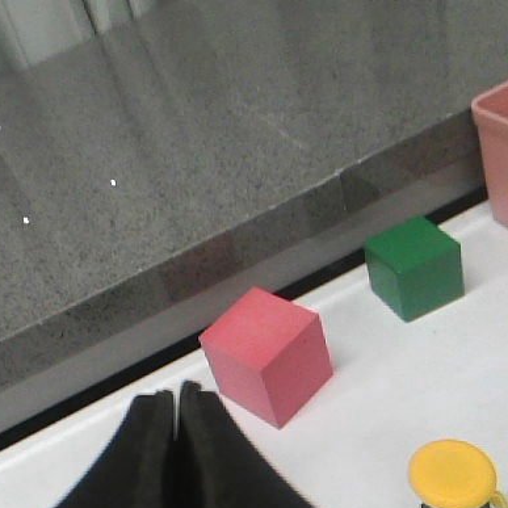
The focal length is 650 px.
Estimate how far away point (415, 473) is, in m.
0.31
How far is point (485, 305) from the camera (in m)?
0.47
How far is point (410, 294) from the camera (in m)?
0.46
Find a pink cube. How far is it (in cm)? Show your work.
Position in the image: (265, 348)
Opposite edges: (227, 311), (311, 395)
Apparent size = sqrt((311 - 227)^2 + (395 - 311)^2) = 119 px
True size: about 8.2 cm
Depth = focal length * true size / apparent size = 650 * 8.2 / 119 = 44.8 cm
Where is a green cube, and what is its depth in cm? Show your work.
Position in the image: (414, 261)
Opposite edges: (372, 288), (459, 246)
Apparent size = sqrt((459 - 372)^2 + (288 - 246)^2) = 97 px
True size: about 7.2 cm
Depth = focal length * true size / apparent size = 650 * 7.2 / 97 = 48.2 cm
